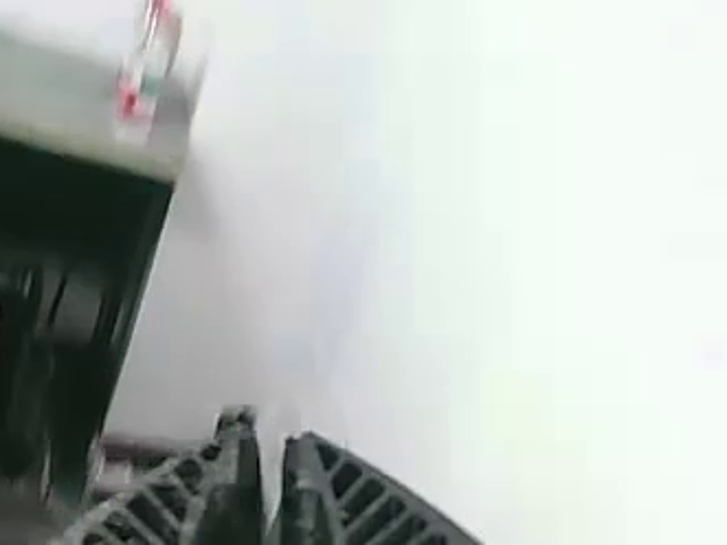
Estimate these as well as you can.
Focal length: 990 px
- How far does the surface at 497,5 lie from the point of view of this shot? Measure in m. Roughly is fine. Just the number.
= 1.1
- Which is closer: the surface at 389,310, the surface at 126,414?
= surface at 389,310
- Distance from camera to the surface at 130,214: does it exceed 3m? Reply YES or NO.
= NO
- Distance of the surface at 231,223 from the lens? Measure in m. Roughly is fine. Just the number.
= 1.7
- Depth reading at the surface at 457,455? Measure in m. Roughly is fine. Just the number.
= 1.0
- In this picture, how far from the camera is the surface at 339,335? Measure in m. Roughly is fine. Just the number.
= 1.4
